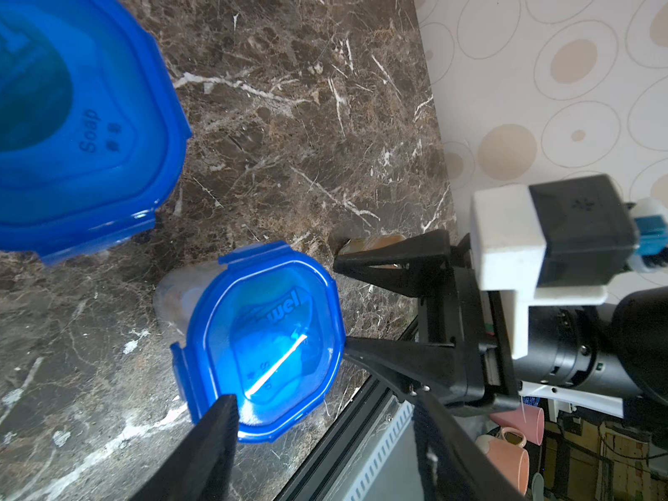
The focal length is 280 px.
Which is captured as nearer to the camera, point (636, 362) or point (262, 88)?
point (636, 362)

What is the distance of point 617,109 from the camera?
1.528ft

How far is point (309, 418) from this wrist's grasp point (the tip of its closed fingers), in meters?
0.28

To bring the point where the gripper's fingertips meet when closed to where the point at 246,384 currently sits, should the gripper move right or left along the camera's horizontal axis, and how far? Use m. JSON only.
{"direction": "left", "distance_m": 0.037}

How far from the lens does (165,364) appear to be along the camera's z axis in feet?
0.75

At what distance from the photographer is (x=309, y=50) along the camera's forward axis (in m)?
0.34

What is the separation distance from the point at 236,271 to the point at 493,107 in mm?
627

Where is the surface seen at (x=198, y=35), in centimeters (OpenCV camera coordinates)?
(-12.4, -18.3, 25.1)

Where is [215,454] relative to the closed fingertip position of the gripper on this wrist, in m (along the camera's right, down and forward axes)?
(-0.028, 0.000, -0.022)

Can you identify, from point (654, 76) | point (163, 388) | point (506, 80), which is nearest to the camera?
point (163, 388)

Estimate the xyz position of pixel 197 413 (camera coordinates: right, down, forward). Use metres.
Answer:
(-0.060, 0.066, 0.120)

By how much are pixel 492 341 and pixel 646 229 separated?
3.12 inches

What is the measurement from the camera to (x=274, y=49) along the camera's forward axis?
308 mm

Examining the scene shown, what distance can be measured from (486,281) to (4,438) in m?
0.29

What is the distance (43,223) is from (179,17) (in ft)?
0.82

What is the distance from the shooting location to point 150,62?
0.10 m

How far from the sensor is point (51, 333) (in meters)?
0.18

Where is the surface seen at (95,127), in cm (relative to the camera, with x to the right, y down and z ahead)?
(-7.8, -3.8, 8.8)

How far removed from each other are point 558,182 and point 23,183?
177 millimetres

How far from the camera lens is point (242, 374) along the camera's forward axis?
12.7 cm

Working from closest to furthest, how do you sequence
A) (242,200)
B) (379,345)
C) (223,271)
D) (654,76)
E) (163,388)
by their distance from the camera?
(223,271) < (379,345) < (163,388) < (242,200) < (654,76)

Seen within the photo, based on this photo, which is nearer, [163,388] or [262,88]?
[163,388]

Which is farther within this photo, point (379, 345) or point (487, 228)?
point (379, 345)

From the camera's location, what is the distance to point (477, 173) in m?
0.63

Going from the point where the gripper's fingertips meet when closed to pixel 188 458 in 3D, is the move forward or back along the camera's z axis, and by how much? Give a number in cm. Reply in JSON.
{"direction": "back", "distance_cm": 3.0}

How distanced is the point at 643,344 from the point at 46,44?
0.27m

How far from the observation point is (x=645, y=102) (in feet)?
1.46
